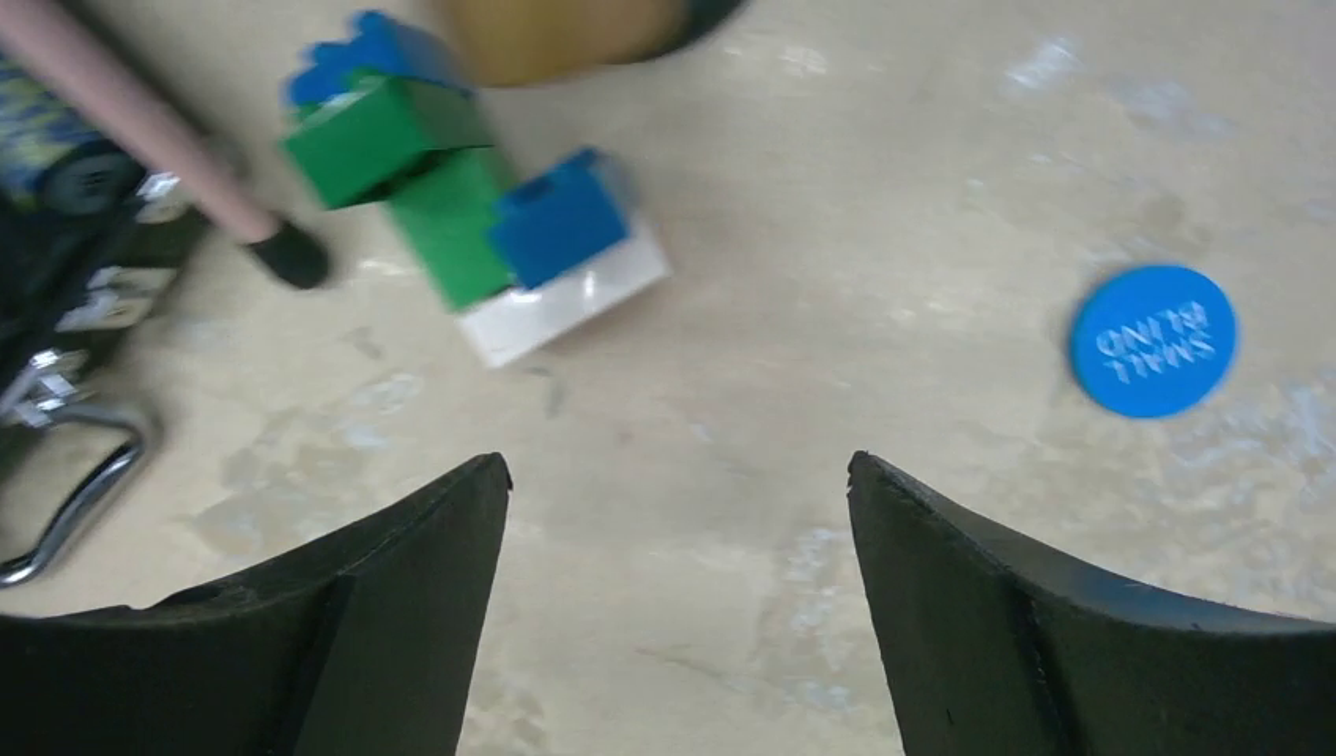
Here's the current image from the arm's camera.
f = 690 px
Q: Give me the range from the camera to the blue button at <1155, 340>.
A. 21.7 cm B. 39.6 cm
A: A.
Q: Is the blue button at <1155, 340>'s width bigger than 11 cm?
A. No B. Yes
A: A.
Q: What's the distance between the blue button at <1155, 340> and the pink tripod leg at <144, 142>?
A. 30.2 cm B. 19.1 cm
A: A.
